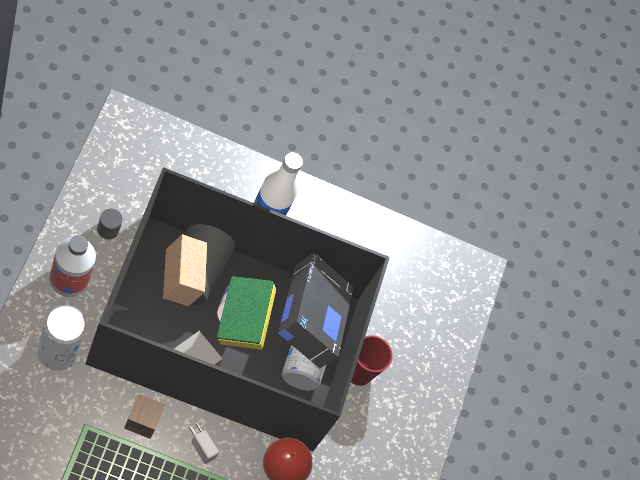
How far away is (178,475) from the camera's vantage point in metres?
2.49

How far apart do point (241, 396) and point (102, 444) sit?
233 millimetres

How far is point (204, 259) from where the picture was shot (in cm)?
253.7

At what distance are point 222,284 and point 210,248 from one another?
9.4 cm

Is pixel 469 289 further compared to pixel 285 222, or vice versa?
pixel 469 289

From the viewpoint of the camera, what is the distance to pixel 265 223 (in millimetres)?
2597

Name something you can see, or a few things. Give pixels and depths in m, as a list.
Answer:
- sponge [246,312]: 2.495 m
- bottle [72,266]: 2.505 m

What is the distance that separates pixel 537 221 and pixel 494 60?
0.46 meters

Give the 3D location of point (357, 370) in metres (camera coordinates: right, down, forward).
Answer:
(0.062, 0.216, 2.599)

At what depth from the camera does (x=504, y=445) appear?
3.50 metres

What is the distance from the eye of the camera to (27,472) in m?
2.45

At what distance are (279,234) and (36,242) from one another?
407 millimetres

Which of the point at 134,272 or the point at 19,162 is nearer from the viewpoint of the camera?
the point at 134,272

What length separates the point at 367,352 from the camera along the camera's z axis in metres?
2.65

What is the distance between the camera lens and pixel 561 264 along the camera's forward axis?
12.289ft

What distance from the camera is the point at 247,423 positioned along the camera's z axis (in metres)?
2.56

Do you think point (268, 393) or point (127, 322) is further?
point (127, 322)

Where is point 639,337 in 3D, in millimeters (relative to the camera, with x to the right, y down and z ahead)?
(756, 231, 3711)
